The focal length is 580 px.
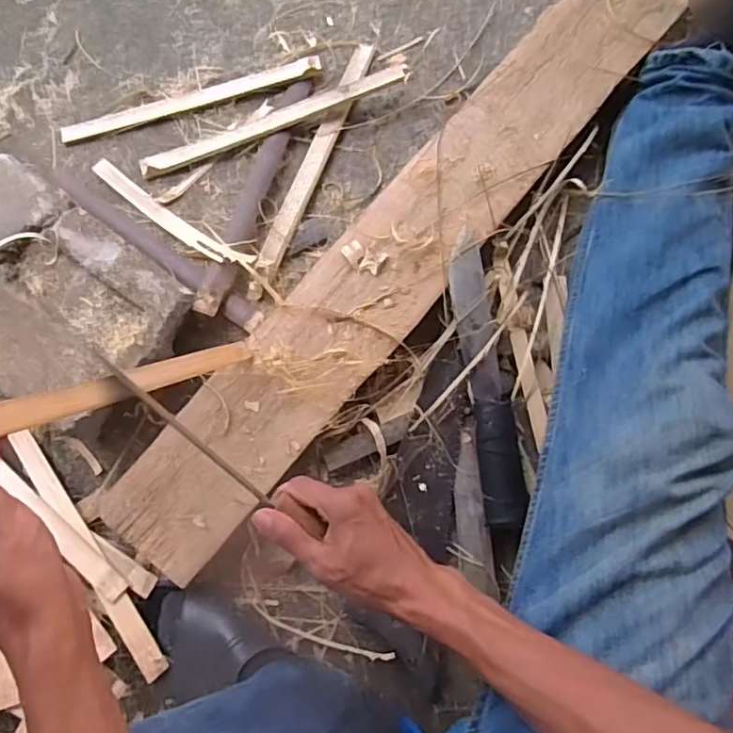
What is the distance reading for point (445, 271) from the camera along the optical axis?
2.083 ft

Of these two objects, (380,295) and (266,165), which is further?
(266,165)

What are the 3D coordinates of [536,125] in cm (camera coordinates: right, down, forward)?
(19.1, -27.3, 66.3)

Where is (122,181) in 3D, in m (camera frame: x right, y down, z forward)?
(-0.309, -0.234, 0.706)

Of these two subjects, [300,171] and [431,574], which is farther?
[300,171]

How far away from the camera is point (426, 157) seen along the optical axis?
660mm

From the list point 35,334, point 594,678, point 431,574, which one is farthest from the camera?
point 35,334

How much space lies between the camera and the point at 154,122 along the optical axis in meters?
0.729

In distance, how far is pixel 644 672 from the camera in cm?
41.1

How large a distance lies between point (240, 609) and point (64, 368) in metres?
0.308

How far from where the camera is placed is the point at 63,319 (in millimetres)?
581

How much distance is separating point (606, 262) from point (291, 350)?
334mm

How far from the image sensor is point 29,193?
0.592 m

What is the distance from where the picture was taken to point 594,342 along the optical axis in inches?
22.30

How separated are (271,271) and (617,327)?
0.373m

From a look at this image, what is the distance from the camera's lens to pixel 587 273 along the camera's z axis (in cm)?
61.0

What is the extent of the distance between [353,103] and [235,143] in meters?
0.162

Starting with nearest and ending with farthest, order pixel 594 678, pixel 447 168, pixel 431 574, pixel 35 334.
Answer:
1. pixel 594 678
2. pixel 431 574
3. pixel 35 334
4. pixel 447 168

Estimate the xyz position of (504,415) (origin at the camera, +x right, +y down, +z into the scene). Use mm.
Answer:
(142, 50, 610)

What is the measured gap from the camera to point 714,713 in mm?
409

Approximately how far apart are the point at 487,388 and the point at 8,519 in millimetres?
454

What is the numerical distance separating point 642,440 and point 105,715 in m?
0.426
